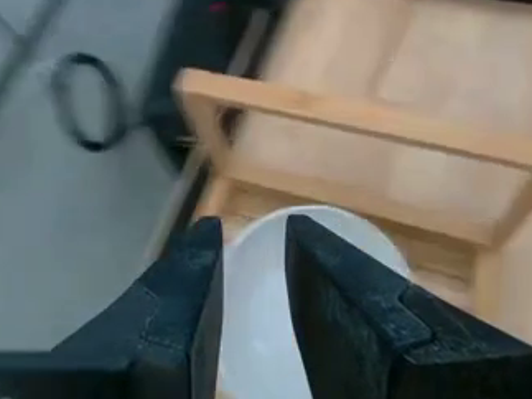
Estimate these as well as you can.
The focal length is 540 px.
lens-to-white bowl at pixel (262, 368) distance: 0.355 m.
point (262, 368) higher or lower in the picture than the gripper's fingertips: Lower.
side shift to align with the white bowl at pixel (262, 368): Right 0.022 m.
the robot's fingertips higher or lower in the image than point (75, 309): Higher.
